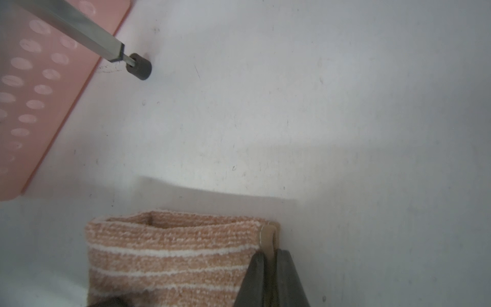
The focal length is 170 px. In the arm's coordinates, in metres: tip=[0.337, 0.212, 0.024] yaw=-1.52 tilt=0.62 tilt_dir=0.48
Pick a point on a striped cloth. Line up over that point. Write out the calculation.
Striped cloth: at (166, 258)
Going straight down, the gripper lands at: (253, 255)
Gap right in the picture ≈ -0.044 m
Gap up in the picture ≈ -0.002 m
Picture right, in the arm's axes = (cos(yaw), sin(yaw)) = (cos(-1.52), sin(-1.52)) = (0.051, -0.999)
Picture up, in the arm's axes = (-sin(yaw), cos(yaw)) = (0.999, 0.051)
Move = gap right * picture right + gap up * picture up = -0.044 * (0.051, -0.999) + (-0.002) * (0.999, 0.051) = (-0.004, 0.044) m
New position = tip + move = (0.337, 0.212) + (-0.004, 0.044) = (0.333, 0.256) m
Length of the move = sqrt((-0.004)^2 + 0.044^2) = 0.044 m
Already lined up (within 0.02 m)? 0.044 >= 0.02, so no
